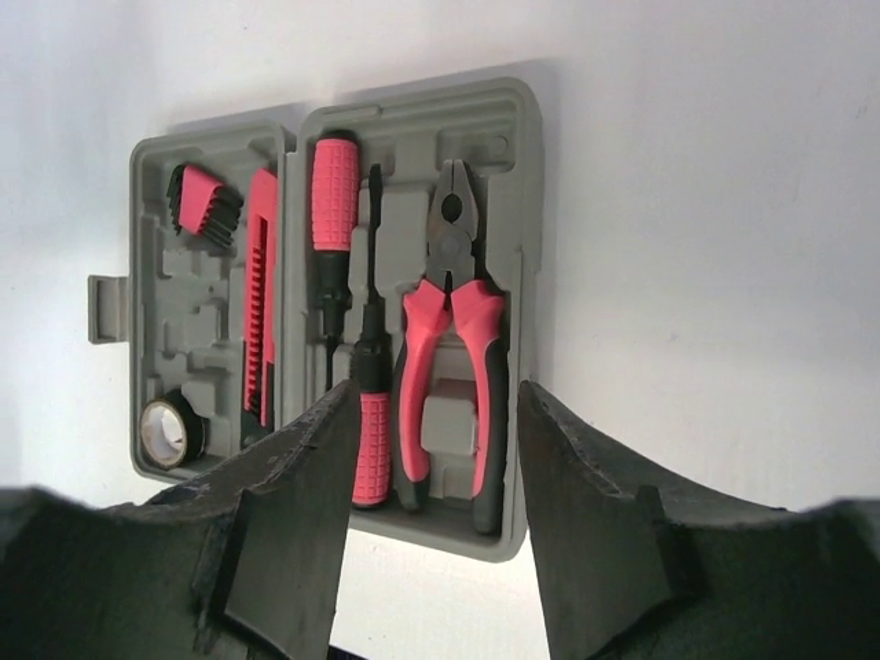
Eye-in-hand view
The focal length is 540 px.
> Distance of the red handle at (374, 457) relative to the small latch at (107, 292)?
20.1cm
